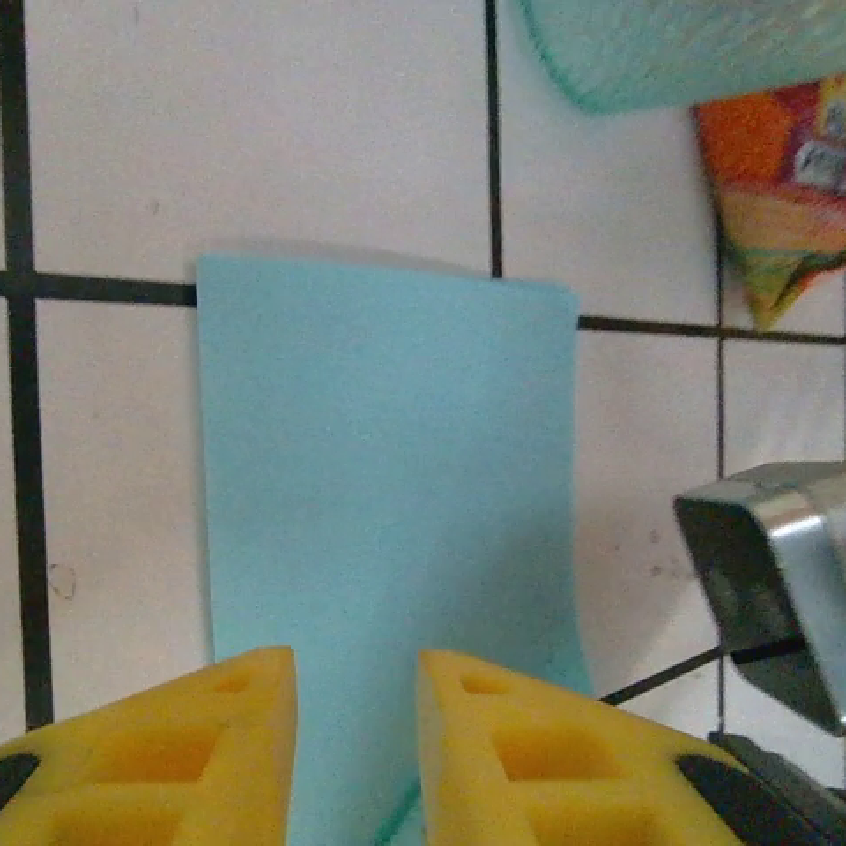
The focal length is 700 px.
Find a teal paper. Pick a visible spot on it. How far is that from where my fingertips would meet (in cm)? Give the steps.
Where the fingertips would meet: at (354, 681), depth: about 9.4 cm
Teal paper: at (388, 409), depth: about 14.0 cm
Ahead = object depth - fingertip depth = 14.0 - 9.4 = 4.6 cm
Right of the fingertips: about 0.8 cm
Down from the fingertips: about -3.8 cm
Distance = sqrt(ahead^2 + right^2 + down^2) = sqrt(4.6^2 + 0.8^2 + (-3.8)^2) = 6.0 cm
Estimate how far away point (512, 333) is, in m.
0.16
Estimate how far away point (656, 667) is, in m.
0.20
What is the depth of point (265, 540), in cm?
12.4
